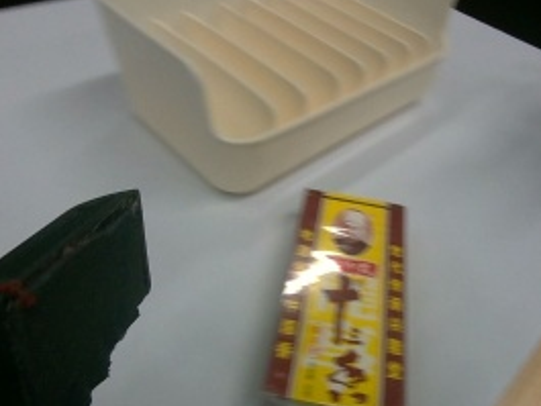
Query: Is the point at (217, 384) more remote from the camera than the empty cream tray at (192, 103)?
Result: no
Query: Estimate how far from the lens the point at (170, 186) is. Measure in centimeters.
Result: 28.6 cm
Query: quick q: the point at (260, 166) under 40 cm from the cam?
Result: yes
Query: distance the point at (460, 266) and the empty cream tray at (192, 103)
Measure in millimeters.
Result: 177 mm
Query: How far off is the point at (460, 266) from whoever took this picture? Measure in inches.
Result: 9.9 in
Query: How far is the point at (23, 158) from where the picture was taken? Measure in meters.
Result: 0.296 m
